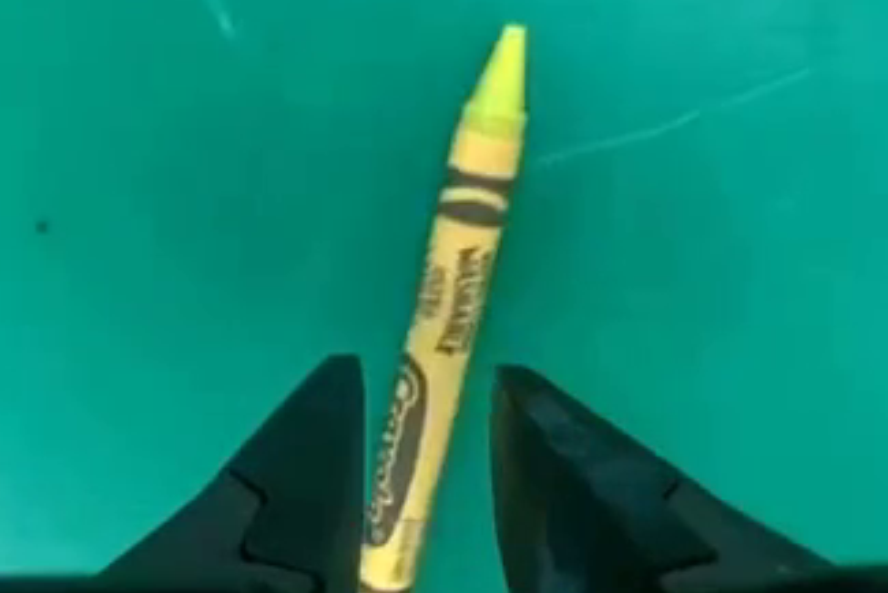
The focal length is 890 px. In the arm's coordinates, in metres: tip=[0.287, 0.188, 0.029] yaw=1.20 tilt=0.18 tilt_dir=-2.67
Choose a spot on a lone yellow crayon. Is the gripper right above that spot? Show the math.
Lone yellow crayon: pixel (444, 307)
Going straight down, the gripper lands at: (416, 380)
Gap right in the image ≈ 0.004 m
Gap up in the image ≈ 0.010 m
Image right, in the arm's axes = (cos(yaw), sin(yaw)) = (cos(1.20), sin(1.20)) = (0.362, 0.932)
Image up, in the arm's axes = (-sin(yaw), cos(yaw)) = (-0.932, 0.362)
Move = gap right · image right + gap up · image up = 0.004 · (0.362, 0.932) + 0.010 · (-0.932, 0.362) = (-0.008, 0.007) m
Goal = tip + move = (0.287, 0.188) + (-0.008, 0.007) = (0.279, 0.195) m
Length of the move = √((-0.008)² + 0.007²) = 0.011 m
Lined up (within 0.02 m)? 0.011 < 0.02, so yes
